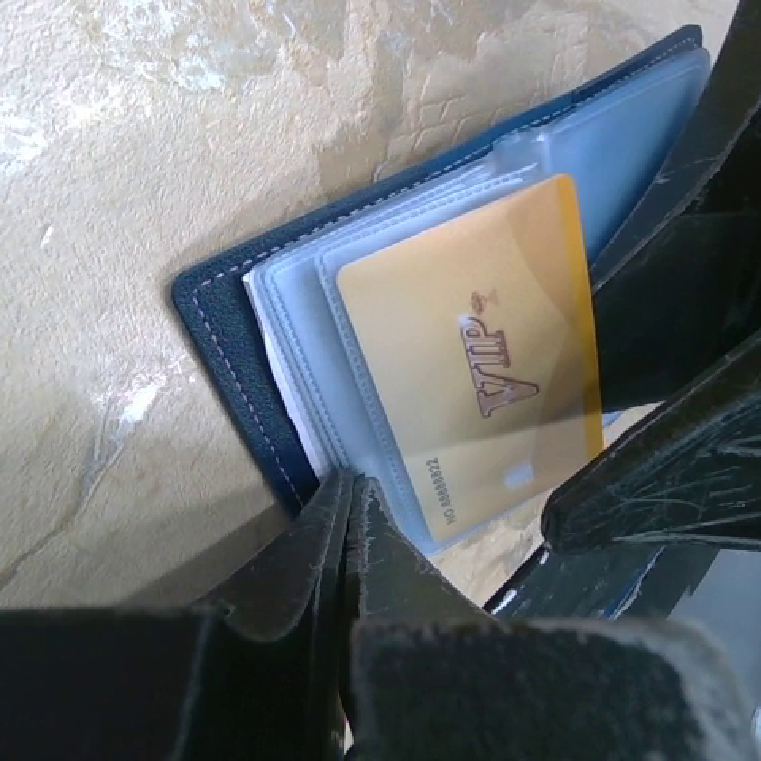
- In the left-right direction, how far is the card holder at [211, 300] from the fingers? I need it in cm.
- Left by 2.5 cm
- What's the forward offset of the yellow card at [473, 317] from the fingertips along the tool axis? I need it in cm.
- 1.8 cm
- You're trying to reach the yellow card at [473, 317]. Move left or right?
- Right
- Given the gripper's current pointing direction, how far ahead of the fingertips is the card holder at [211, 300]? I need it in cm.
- 1.1 cm
